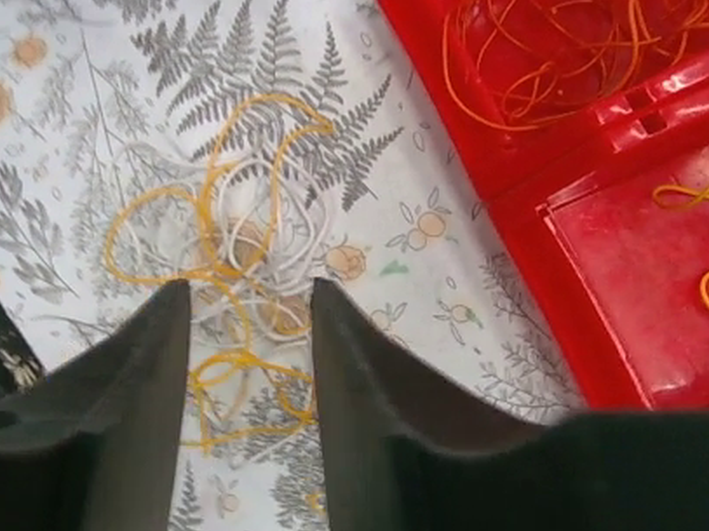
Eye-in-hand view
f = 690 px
Question: If the photo were rotated 180 degrees, which side would the red tray near (x=614, y=263) end up on, left or right? Format: JSON
Answer: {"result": "left"}

Question: Which side edge of the image, right or left, would the red tray near (x=614, y=263) reach first if pushed sideways along the shortest route out? Format: JSON
Answer: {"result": "right"}

